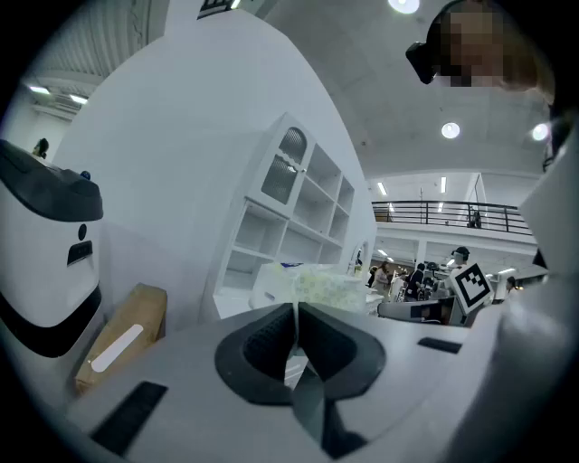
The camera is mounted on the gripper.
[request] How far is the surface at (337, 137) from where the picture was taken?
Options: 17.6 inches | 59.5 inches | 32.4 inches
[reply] 59.5 inches
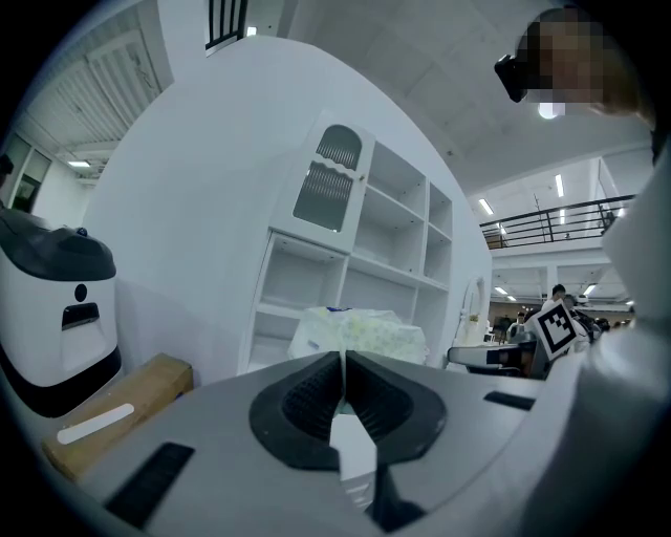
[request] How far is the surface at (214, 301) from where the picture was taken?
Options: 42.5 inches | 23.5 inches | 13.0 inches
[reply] 23.5 inches
